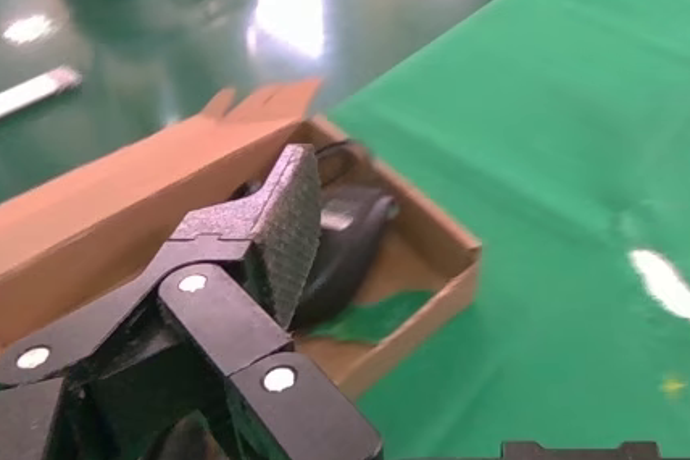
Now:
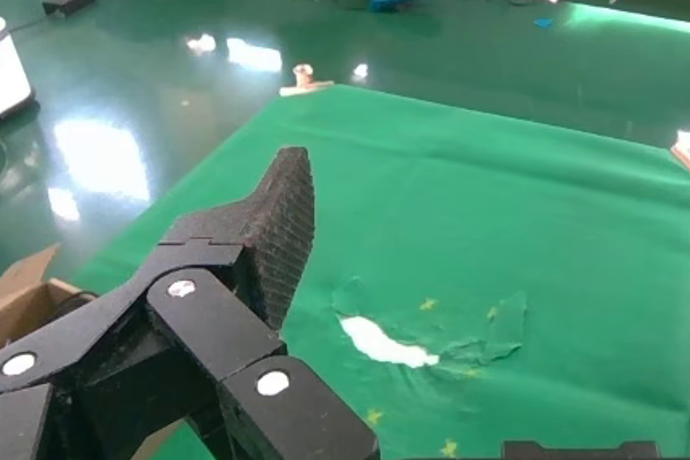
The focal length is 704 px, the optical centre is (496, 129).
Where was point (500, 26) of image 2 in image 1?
out of view
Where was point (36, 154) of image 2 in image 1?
out of view
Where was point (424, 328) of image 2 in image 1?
out of view
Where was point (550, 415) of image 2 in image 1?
out of view
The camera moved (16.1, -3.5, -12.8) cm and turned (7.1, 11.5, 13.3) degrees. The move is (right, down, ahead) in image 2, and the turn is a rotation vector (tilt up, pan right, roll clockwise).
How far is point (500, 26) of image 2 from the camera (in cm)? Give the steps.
In image 1: out of view, so can't triangulate
Estimated depth ~ 298.7 cm
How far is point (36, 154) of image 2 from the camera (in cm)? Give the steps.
In image 1: out of view, so can't triangulate
Estimated depth ~ 218.6 cm
